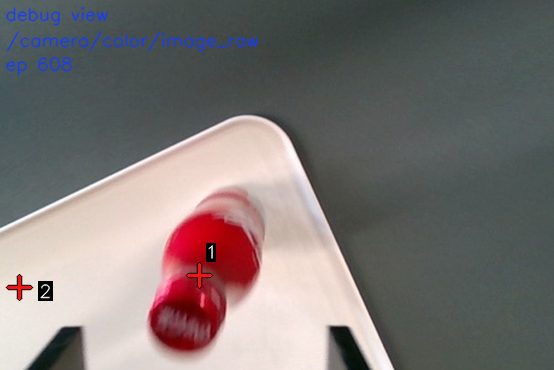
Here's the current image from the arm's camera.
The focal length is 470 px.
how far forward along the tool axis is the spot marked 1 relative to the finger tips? 5.3 centimeters
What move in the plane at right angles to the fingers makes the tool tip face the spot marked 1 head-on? Left: 0.4 centimeters and up: 0.4 centimeters
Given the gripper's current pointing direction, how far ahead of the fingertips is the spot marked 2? 20.0 centimeters
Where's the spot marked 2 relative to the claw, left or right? Left
